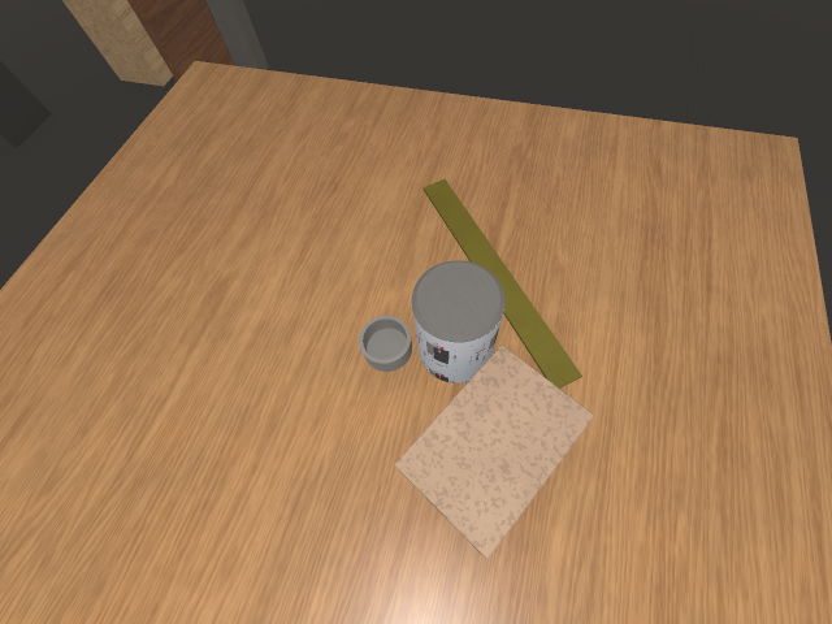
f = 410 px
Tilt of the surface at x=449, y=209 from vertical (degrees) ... 89°
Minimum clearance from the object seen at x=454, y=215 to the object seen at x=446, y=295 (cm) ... 3cm
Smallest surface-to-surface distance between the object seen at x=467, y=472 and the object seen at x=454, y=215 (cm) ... 2cm
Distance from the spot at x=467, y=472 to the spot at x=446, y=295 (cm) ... 14cm
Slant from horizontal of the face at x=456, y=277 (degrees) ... 0°
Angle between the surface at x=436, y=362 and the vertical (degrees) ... 0°
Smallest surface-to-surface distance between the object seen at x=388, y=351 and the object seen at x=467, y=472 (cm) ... 7cm
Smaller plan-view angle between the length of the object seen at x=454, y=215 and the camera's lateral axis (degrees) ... 65°
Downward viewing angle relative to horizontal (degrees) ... 62°
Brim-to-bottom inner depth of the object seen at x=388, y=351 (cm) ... 2cm
